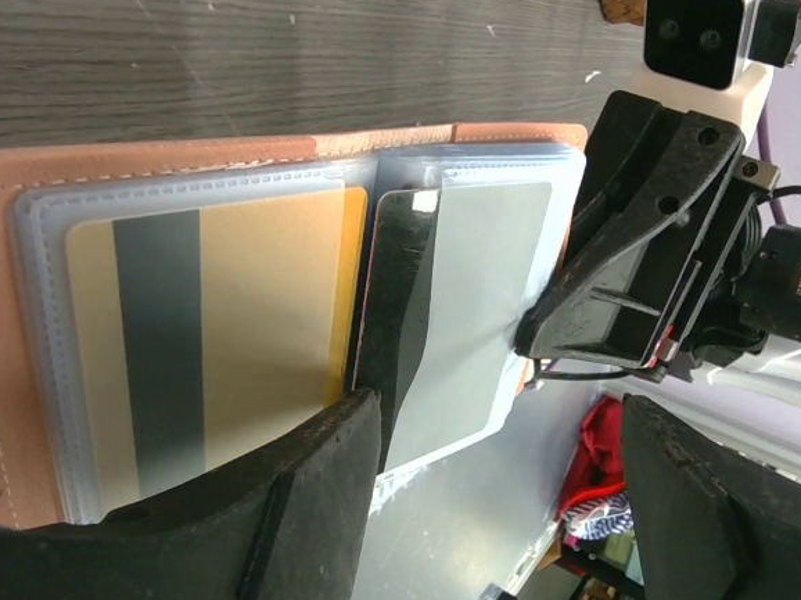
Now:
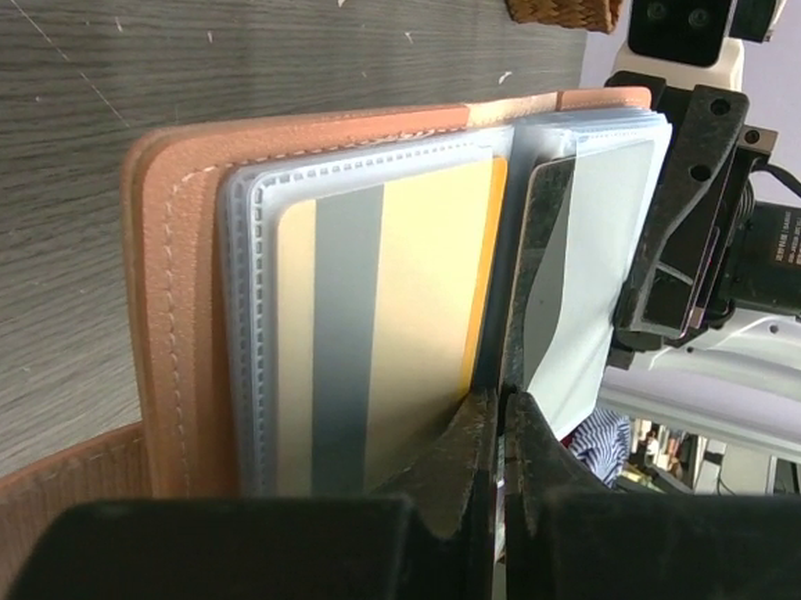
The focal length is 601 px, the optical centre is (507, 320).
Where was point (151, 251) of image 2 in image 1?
moved
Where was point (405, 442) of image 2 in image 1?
moved
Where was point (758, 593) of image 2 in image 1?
on the gripper
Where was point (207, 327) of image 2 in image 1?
moved
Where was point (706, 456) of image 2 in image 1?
hidden
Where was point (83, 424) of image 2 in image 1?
hidden
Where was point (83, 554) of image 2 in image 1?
on the gripper
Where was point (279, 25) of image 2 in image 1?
[359, 12]
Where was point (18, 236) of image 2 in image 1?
hidden
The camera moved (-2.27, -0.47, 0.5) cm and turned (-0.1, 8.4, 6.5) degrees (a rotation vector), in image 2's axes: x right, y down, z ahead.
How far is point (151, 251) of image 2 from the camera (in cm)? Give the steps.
Match in image 1: it moved, so can't triangulate
Depth ≈ 6.5 cm
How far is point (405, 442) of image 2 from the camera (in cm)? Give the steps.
Match in image 1: it moved, so can't triangulate
Depth ≈ 11.7 cm
